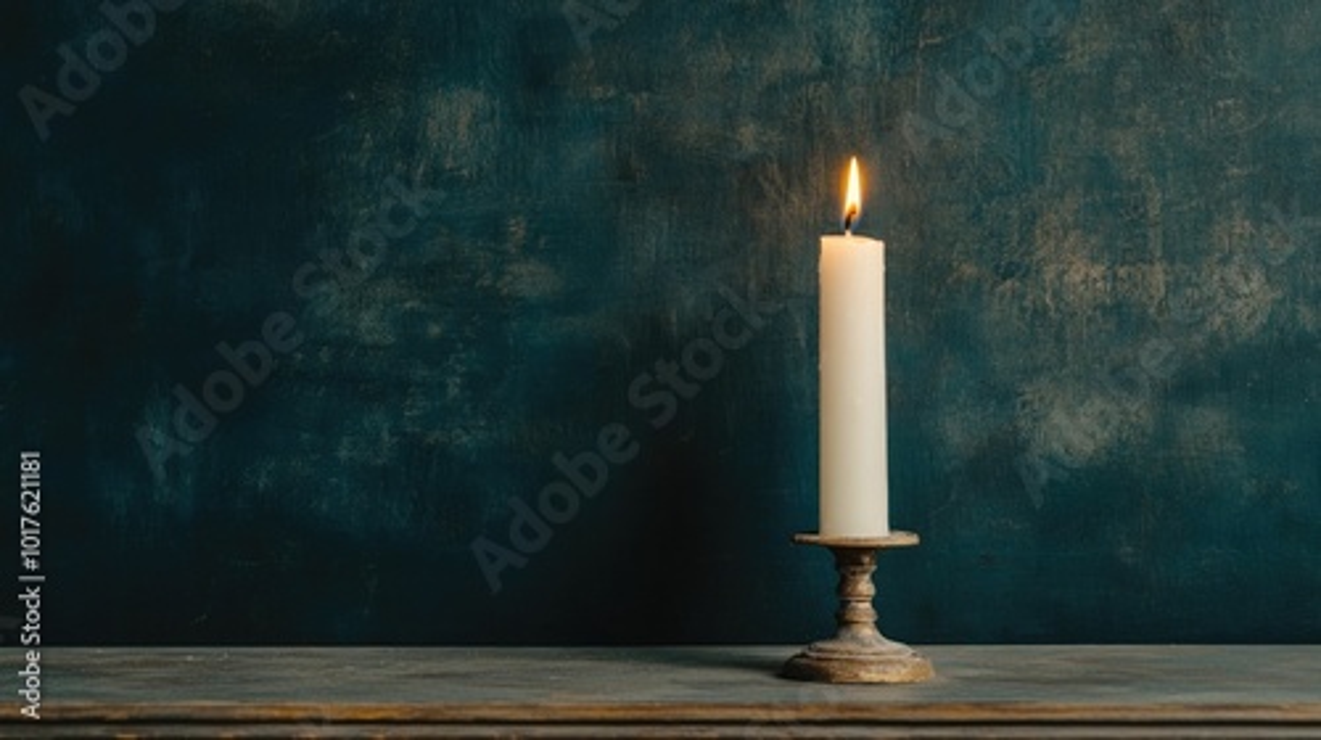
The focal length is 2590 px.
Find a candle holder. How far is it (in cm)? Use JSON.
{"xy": [857, 622], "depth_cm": 176.7}
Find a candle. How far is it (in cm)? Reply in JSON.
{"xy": [854, 379], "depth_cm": 177.9}
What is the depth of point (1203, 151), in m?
1.98
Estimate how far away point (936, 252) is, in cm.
198.7
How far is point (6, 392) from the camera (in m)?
2.01
